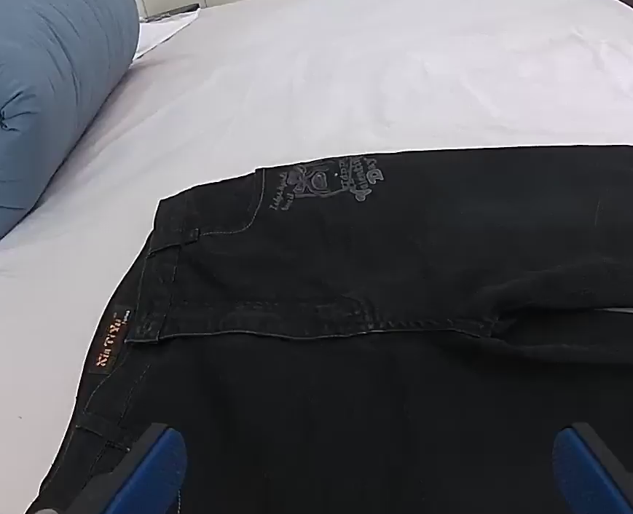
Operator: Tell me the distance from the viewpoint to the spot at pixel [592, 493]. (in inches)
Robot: ~3.0 in
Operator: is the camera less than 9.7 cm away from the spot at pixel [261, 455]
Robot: no
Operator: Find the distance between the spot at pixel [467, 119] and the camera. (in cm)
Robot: ~45.3 cm
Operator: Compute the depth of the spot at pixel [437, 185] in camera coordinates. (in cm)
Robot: ~35.6 cm
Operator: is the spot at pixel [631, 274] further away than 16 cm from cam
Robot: yes
